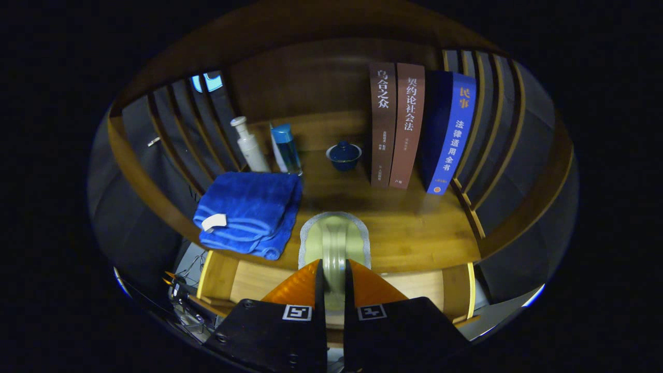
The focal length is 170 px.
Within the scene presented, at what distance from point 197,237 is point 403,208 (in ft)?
1.325

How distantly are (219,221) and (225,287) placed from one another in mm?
202

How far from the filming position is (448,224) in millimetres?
245

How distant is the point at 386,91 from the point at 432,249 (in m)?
0.271

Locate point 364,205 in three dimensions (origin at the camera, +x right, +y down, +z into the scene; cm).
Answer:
(5.2, 2.6, 30.2)

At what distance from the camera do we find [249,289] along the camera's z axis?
0.284m

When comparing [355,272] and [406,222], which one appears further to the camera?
[406,222]

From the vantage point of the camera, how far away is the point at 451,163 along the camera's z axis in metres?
0.233

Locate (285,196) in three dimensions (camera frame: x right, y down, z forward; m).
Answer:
(-0.081, 0.006, 0.267)

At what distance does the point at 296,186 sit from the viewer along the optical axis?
310mm

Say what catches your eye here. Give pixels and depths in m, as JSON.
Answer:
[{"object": "countertop", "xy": [414, 227], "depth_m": 0.254}]

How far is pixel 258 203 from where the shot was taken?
0.810ft

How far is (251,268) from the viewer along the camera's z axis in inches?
12.85

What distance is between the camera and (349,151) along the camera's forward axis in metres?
0.356

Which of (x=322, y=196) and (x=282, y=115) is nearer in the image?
(x=322, y=196)

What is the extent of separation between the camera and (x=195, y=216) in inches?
8.60

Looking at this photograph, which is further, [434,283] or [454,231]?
[434,283]

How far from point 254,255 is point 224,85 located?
1.482 ft
